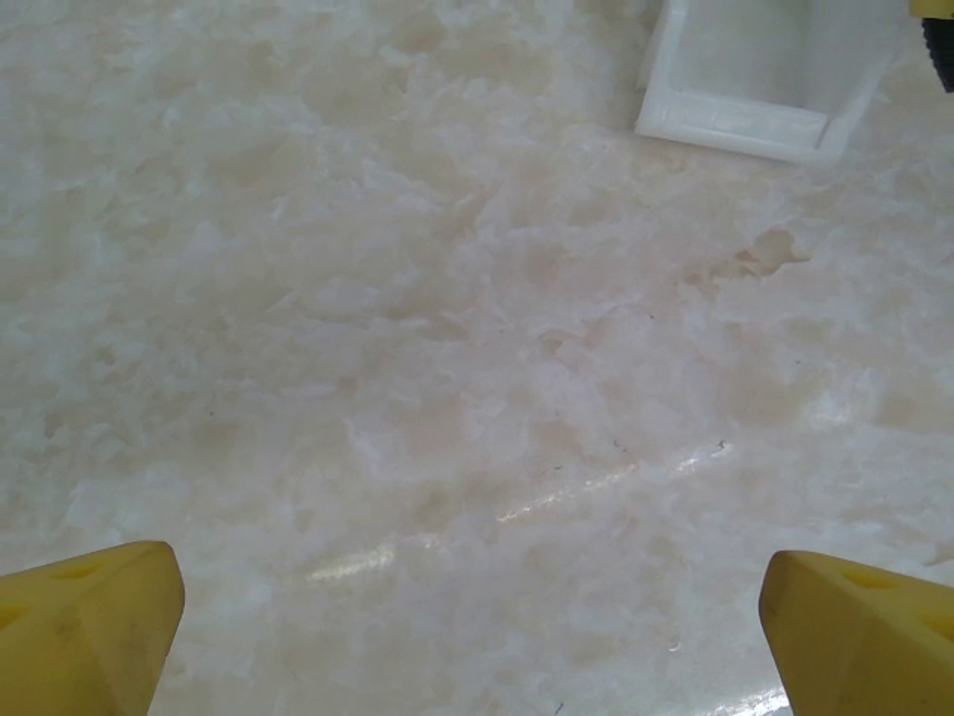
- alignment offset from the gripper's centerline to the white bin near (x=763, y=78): right: 20 centimetres, up: 7 centimetres
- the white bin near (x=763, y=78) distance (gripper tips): 43 centimetres
